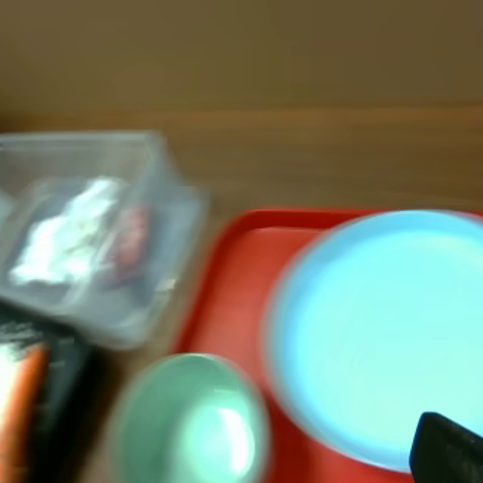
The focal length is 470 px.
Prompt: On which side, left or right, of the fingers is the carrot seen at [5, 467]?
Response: Left

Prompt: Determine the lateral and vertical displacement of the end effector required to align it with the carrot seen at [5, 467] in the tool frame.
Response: Left 16.2 cm and down 26.8 cm

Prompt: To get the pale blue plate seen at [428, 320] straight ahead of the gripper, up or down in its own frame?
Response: Down

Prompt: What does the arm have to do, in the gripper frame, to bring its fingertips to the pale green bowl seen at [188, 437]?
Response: Right 0.1 cm, down 21.2 cm and forward 21.1 cm

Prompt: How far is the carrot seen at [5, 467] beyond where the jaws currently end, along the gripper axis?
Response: 22.9 cm

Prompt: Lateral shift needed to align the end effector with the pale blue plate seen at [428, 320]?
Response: Right 16.7 cm

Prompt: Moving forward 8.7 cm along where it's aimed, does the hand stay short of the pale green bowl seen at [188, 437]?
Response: Yes

